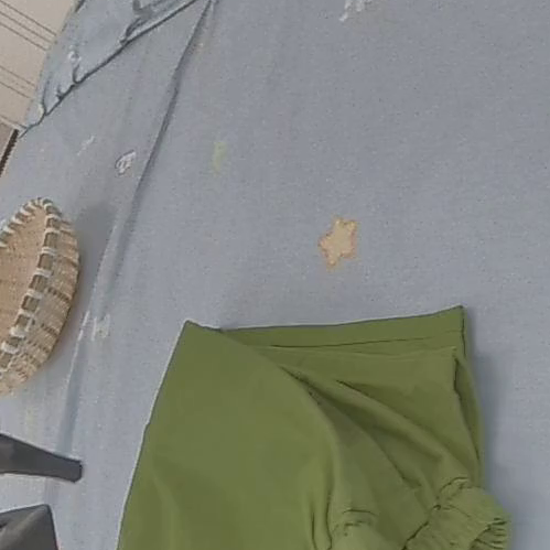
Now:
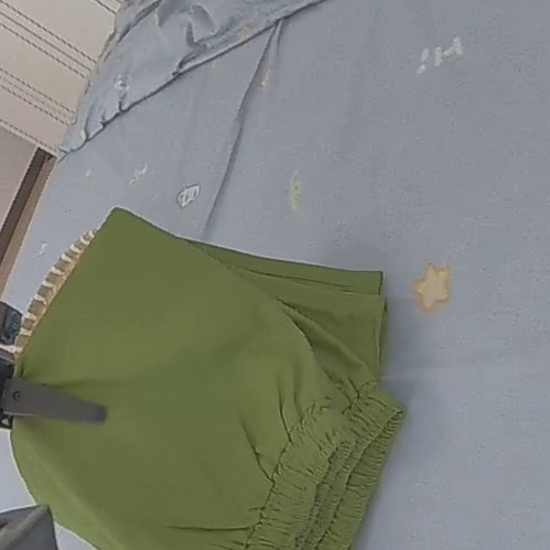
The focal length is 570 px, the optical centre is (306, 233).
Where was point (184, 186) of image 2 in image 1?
[123, 153]
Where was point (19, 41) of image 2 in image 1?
out of view
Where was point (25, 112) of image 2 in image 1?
out of view
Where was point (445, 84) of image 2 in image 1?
[366, 30]
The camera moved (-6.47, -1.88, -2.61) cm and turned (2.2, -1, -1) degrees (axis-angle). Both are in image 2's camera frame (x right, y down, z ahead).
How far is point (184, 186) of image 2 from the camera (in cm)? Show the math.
Same point in image 1: (123, 153)
Lens distortion: too large to triangulate
Estimated depth ~ 80.3 cm
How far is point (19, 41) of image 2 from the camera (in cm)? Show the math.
Same point in image 1: out of view, so can't triangulate
Estimated depth ~ 187.9 cm
